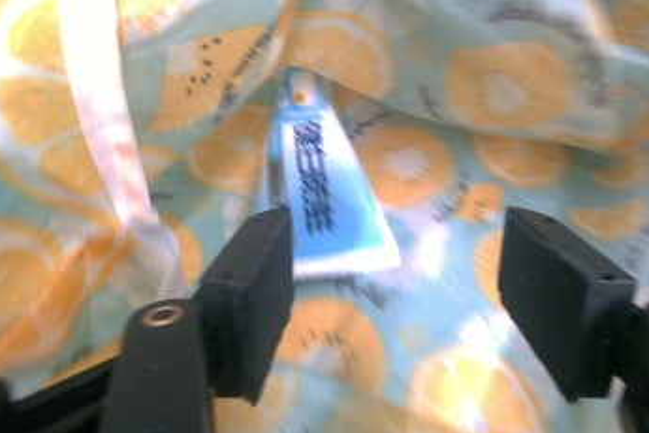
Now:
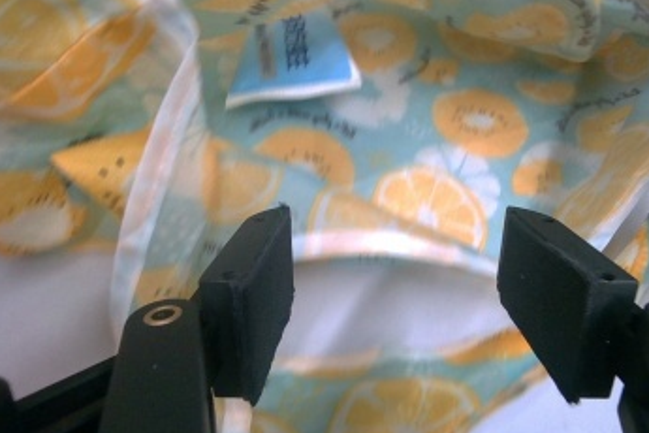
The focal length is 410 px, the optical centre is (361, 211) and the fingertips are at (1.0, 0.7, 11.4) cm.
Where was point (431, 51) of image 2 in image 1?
[470, 176]
